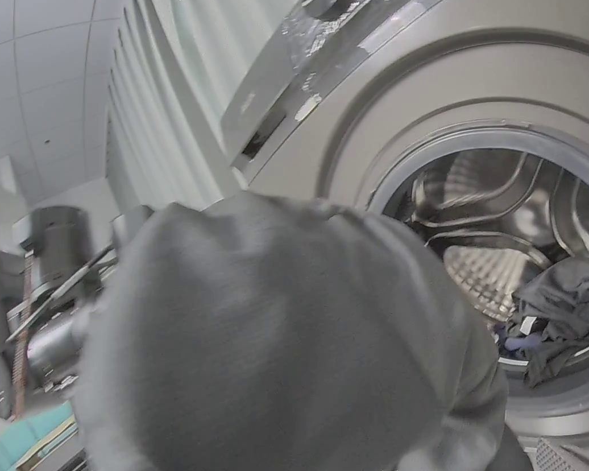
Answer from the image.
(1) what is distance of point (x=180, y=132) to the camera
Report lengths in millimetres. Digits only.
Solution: 1473
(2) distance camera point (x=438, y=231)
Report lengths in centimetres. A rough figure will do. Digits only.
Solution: 57
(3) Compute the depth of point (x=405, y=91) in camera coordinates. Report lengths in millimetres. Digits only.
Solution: 243
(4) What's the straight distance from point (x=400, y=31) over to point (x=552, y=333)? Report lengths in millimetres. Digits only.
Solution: 379
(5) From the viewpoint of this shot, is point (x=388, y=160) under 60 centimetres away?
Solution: yes
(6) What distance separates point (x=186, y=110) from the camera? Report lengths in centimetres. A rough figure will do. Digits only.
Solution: 138
